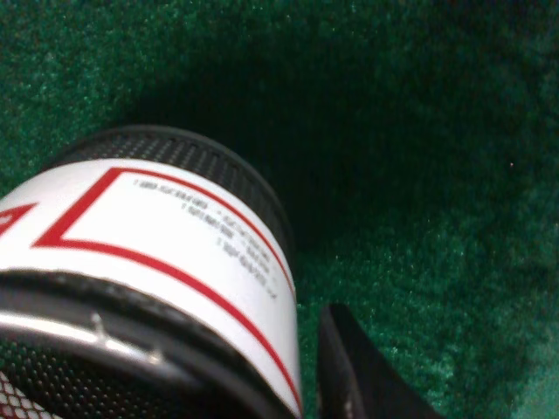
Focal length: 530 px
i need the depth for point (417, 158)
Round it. Estimated at 20 centimeters.
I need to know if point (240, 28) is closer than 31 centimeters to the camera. Yes
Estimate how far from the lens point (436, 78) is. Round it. The camera is 19 centimeters from point (436, 78).
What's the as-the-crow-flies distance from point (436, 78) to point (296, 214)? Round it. Just about 7 centimeters.
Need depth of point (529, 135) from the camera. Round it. It's roughly 20 centimeters from the lens.
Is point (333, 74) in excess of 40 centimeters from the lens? No
